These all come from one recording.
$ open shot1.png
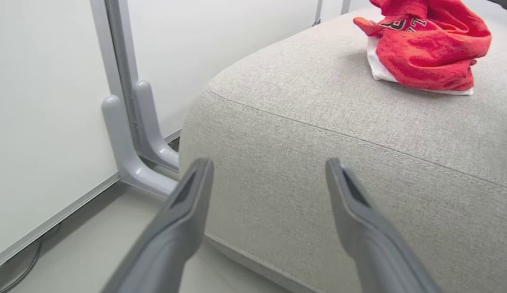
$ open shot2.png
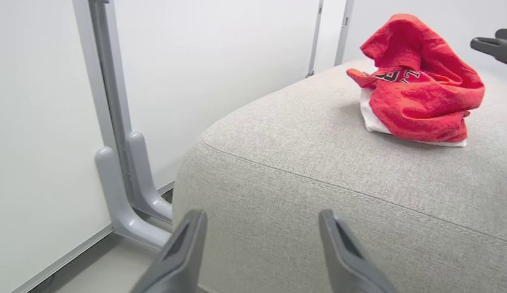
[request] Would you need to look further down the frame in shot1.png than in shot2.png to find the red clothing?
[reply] no
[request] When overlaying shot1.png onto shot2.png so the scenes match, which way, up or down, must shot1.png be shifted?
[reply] down
